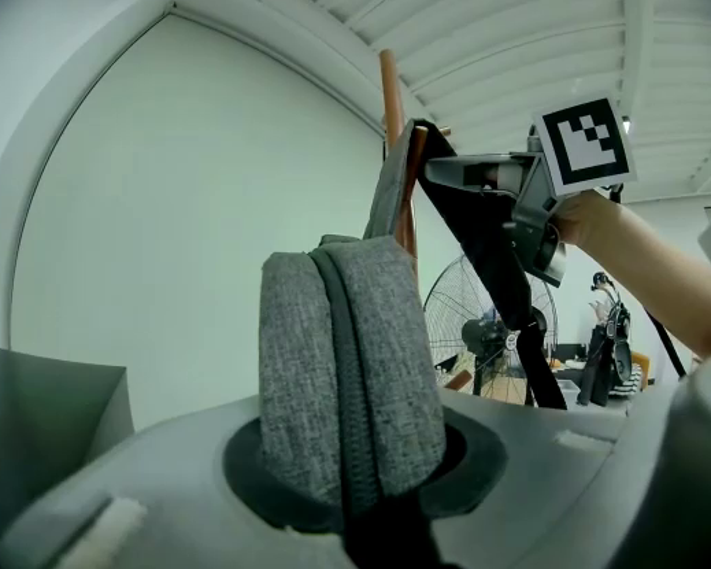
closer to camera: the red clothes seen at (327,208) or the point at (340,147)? No red clothes in view, so I can't say.
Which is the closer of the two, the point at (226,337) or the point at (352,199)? The point at (226,337) is the nearer one.
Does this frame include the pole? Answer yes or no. Yes
